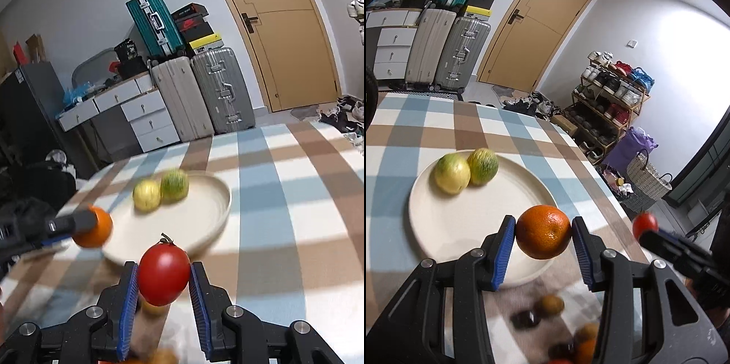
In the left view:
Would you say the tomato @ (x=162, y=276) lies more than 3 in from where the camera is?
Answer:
yes
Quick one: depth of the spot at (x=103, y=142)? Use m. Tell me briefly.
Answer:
The z-distance from the camera to the spot at (x=103, y=142) is 2.455 m.
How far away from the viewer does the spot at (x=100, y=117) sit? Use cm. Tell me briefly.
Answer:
Relative to the camera, the spot at (x=100, y=117) sits at a depth of 232.8 cm.
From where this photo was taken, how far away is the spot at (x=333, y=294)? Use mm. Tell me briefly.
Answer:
In camera coordinates, the spot at (x=333, y=294) has a depth of 155 mm.
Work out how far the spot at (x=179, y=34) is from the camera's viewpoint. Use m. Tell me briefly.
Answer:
Along the camera's viewing axis, the spot at (x=179, y=34) is 1.632 m out.
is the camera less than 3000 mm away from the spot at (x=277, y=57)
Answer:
yes
